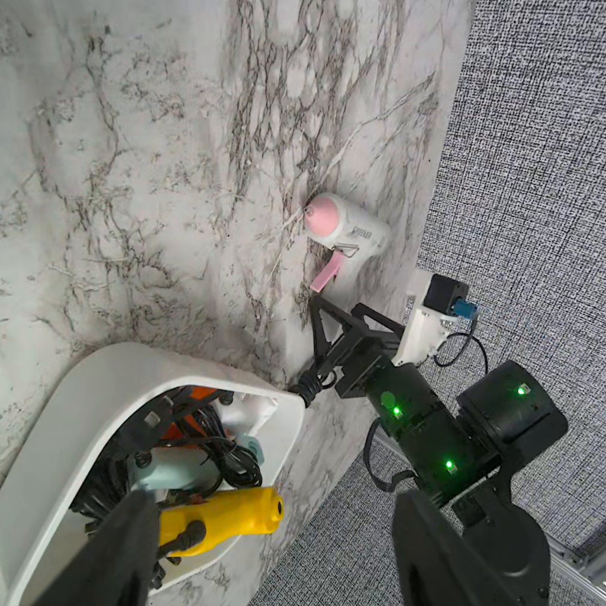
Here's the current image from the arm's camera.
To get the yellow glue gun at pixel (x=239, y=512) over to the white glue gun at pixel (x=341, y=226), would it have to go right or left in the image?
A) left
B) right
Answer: B
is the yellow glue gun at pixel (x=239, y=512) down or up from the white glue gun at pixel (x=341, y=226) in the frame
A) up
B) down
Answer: B
